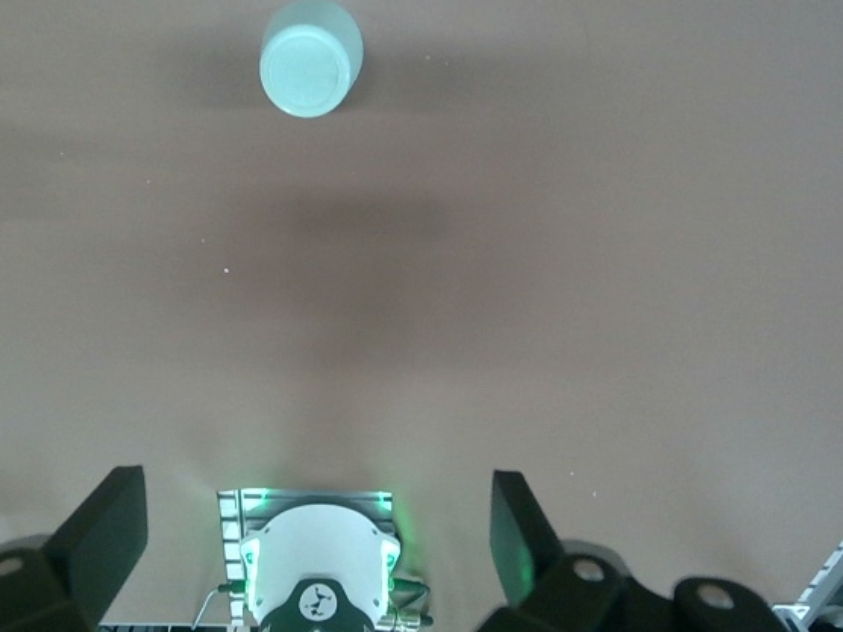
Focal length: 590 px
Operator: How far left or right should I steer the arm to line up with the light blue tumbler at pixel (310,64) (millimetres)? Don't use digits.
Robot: Left by twenty millimetres.
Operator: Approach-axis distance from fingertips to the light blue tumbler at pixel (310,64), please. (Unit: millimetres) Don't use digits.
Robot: Two hundred fifteen millimetres.
